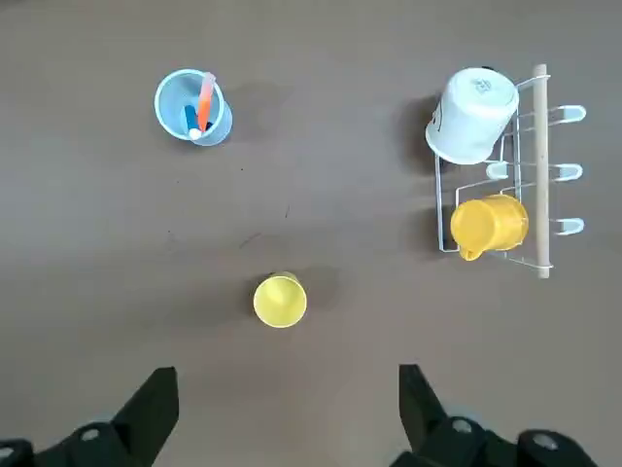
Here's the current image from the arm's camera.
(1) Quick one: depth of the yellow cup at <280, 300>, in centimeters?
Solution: 59.6 cm.
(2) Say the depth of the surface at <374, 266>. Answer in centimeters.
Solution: 62.2 cm.
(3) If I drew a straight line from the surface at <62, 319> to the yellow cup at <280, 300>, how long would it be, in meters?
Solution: 0.368 m.
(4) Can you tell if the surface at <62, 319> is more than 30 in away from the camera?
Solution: No.
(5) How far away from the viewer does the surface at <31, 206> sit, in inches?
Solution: 23.6 in.
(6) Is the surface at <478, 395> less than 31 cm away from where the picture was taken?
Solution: No.
